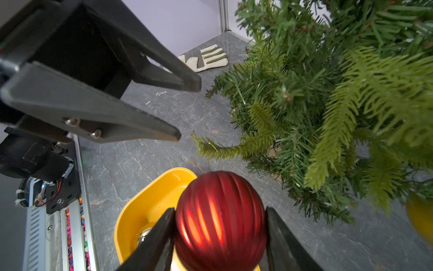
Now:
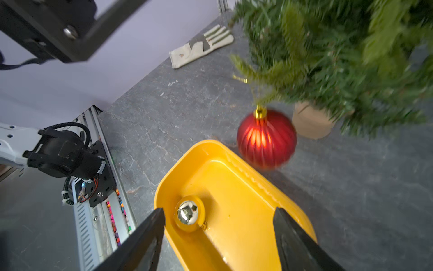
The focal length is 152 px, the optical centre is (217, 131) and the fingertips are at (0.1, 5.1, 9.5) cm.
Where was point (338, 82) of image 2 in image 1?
[293, 167]
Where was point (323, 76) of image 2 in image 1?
[283, 156]
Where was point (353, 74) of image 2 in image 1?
[306, 165]
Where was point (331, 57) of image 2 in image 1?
[293, 139]
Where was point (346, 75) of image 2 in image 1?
[301, 162]
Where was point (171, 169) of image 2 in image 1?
[140, 192]
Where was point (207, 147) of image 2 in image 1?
[179, 174]
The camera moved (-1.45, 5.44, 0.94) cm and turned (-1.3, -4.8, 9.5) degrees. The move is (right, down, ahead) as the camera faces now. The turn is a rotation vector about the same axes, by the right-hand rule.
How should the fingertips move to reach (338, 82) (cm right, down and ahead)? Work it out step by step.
In image 1: (293, 167)
Lens distortion: small, but non-square pixels can throw off triangulation
Estimated depth ≈ 13.1 cm
Right of the camera ≈ 10.4 cm
Down from the camera ≈ -3.9 cm
Offset = (right, down, depth) - fingertips = (10.4, -3.9, 13.1) - (0.1, 5.1, 9.5) = (10.3, -9.0, 3.6) cm
Between the fingers? no
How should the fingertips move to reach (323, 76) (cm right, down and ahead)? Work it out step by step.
In image 1: (283, 156)
Lens distortion: small, but non-square pixels can throw off triangulation
Estimated depth ≈ 14.3 cm
Right of the camera ≈ 10.0 cm
Down from the camera ≈ -4.9 cm
Offset = (right, down, depth) - fingertips = (10.0, -4.9, 14.3) - (0.1, 5.1, 9.5) = (9.9, -10.0, 4.8) cm
Between the fingers? no
